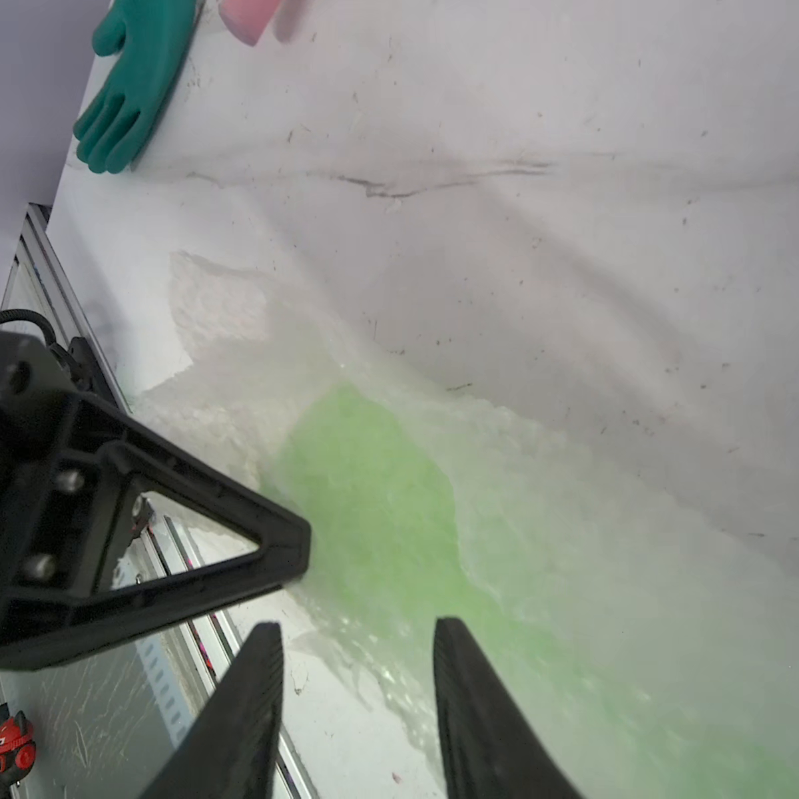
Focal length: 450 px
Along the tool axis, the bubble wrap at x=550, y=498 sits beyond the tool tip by 9 cm.
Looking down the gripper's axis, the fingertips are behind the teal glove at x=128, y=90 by 36 cm.
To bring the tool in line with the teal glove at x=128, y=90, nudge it left.
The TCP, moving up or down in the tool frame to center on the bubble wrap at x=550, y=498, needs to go 3 cm down.
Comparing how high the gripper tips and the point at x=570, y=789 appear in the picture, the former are higher.
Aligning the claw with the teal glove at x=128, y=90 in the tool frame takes 18 cm to the left and 13 cm up.
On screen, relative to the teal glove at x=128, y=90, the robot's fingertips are lower.
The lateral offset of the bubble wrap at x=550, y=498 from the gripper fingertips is 8 cm to the right.
